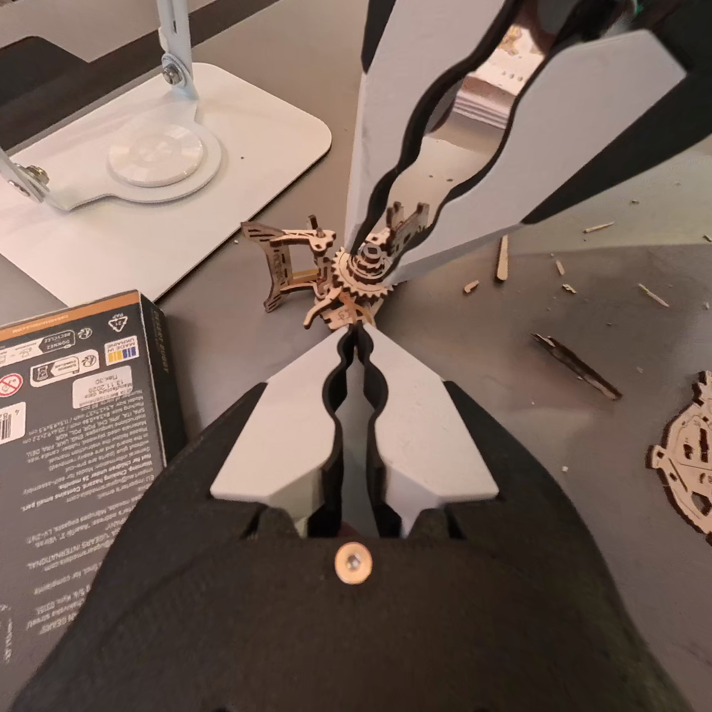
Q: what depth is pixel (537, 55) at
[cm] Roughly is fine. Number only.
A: 27
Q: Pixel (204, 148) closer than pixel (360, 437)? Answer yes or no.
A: no
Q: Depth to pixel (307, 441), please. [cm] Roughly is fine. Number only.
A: 8
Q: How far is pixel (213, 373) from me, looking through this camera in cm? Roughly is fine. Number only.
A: 17
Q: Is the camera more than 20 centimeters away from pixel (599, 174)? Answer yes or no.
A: no
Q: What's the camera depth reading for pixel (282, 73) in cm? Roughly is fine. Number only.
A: 27
